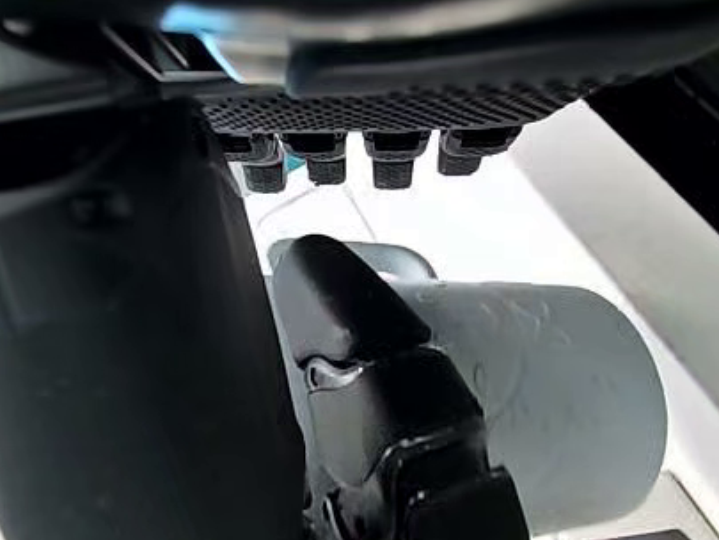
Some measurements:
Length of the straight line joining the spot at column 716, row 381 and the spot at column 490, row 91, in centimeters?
My estimate is 16.2 centimeters.
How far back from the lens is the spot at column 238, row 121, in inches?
About 3.1 inches from the camera.
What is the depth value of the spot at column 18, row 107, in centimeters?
Depth: 4.8 centimeters.
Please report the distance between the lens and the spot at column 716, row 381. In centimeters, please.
Depth: 18.0 centimeters.
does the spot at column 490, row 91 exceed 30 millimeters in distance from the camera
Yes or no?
yes
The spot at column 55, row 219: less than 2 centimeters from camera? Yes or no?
no
